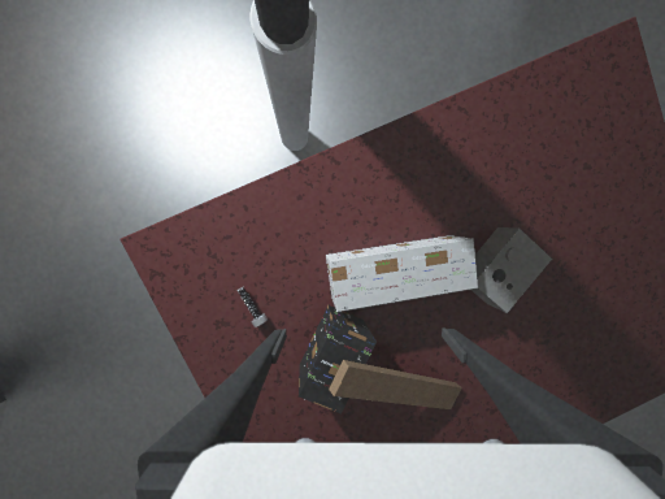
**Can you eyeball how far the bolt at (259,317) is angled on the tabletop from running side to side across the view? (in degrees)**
61

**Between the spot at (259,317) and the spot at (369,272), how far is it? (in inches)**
7.0

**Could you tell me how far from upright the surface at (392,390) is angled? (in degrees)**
65

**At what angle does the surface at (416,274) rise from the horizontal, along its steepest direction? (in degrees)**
0

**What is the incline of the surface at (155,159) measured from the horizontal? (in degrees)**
0

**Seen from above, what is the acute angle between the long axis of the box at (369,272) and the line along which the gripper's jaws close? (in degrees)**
7

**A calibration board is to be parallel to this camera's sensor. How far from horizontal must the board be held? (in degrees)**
8

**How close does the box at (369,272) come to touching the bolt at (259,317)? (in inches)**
4.0

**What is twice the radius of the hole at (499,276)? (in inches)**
0.8

